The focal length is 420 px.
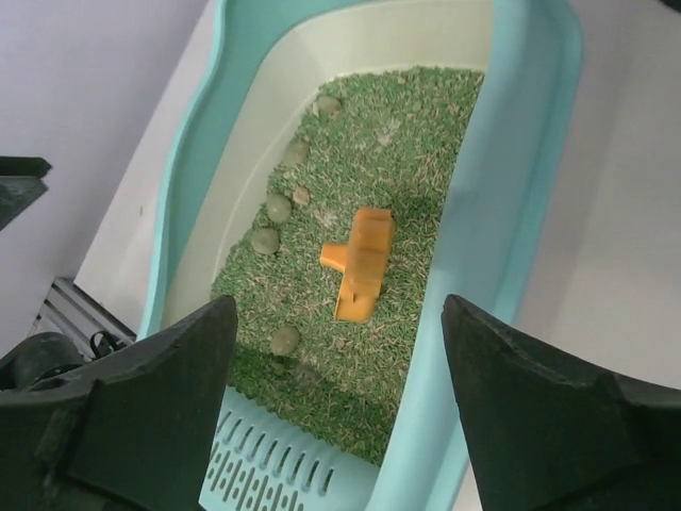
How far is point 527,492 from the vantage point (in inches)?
3.22

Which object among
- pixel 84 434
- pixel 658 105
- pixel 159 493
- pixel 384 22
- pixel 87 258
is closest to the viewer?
pixel 84 434

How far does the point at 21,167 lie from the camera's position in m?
0.37

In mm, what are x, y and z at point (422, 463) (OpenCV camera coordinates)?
(47, 123, 244)

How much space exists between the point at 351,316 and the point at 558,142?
0.627ft

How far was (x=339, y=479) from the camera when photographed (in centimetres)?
28.0

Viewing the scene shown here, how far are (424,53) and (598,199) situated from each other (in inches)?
8.83

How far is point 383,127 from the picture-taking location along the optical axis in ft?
1.49

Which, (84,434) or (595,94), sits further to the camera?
(595,94)

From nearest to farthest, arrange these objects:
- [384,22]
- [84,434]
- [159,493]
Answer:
[84,434] < [159,493] < [384,22]

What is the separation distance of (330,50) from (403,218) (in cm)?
21.9

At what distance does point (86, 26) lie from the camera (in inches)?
25.01

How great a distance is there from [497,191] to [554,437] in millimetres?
190

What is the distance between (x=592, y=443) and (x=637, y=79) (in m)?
0.39

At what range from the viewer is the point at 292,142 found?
49.9 centimetres

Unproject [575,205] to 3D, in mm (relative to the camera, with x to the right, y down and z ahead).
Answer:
(192, -41, 342)

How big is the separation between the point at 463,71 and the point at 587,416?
41.9 cm

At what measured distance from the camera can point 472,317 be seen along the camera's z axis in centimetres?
12.1

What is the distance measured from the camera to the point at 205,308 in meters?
0.13

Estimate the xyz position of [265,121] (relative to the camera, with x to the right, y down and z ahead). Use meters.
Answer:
(-0.090, -0.152, 0.474)

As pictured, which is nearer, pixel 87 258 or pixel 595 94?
pixel 595 94

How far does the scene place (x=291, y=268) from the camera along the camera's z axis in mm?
453

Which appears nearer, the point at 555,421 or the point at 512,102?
the point at 555,421
